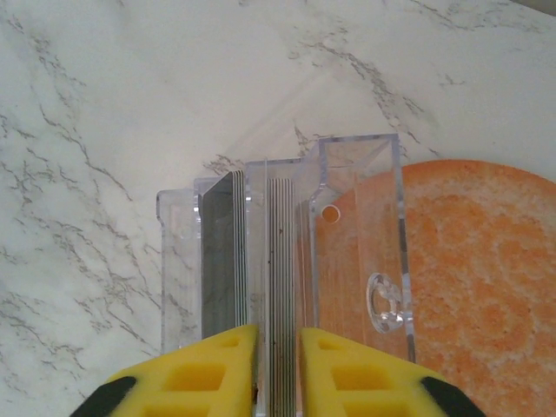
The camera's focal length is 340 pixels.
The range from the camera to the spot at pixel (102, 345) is 19.0 cm.
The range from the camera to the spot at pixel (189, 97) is 20.8 cm.
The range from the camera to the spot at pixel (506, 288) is 18.2 cm.
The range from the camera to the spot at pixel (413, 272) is 18.5 cm.
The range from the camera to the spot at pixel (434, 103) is 20.3 cm.
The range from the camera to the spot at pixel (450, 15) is 21.0 cm.
